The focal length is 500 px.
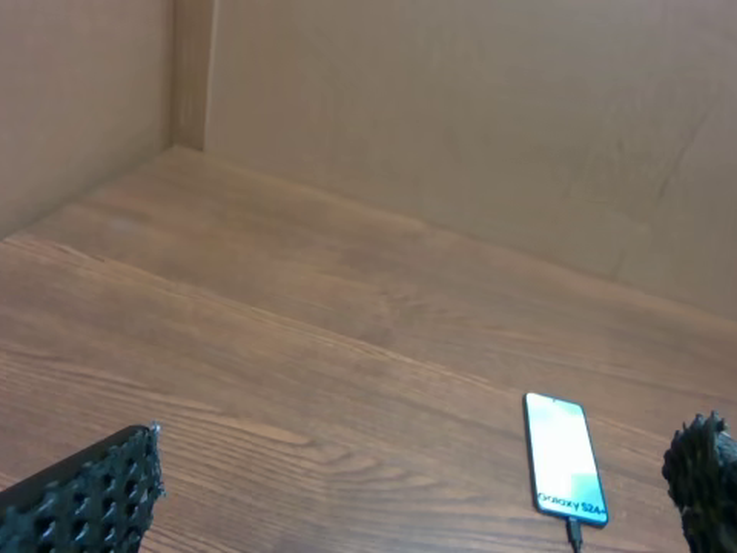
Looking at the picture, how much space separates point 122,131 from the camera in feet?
2.768

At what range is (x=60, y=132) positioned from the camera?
719mm

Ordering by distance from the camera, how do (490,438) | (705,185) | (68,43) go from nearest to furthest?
1. (490,438)
2. (68,43)
3. (705,185)

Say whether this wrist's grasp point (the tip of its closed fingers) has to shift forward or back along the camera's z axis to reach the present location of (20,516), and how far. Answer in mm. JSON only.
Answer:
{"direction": "back", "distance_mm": 35}

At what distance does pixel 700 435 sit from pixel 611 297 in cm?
84.8

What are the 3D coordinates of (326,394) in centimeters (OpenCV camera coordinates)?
(-4.5, 12.9, 55.1)

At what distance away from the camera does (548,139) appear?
32.16 inches

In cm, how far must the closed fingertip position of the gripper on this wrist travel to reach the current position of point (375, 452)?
43.1

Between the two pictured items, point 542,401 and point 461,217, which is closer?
point 542,401

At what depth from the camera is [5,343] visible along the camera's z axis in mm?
524

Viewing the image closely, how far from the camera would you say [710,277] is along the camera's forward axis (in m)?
0.863

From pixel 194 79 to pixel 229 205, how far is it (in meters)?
0.265

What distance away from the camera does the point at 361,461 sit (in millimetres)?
491

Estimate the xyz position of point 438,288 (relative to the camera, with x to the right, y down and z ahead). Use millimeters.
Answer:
(108, 18, 762)

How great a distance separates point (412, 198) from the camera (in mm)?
924

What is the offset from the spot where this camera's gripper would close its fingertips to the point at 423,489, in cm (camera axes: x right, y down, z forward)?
(4.8, 17.1, 38.2)

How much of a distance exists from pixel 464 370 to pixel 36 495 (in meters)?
0.589

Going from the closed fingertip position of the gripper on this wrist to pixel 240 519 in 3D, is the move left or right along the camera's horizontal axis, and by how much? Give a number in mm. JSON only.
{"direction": "left", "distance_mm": 112}

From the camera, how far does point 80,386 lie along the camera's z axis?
0.500 metres

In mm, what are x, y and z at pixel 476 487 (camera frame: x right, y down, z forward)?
(108, 211, 490)

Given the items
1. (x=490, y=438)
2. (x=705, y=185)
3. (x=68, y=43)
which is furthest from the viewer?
(x=705, y=185)

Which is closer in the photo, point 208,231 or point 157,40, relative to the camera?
point 208,231

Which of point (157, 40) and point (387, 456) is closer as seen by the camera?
point (387, 456)

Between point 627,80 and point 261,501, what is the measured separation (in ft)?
2.522

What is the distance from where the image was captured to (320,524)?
0.432 m

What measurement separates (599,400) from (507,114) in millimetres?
473

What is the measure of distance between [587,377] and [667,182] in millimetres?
387
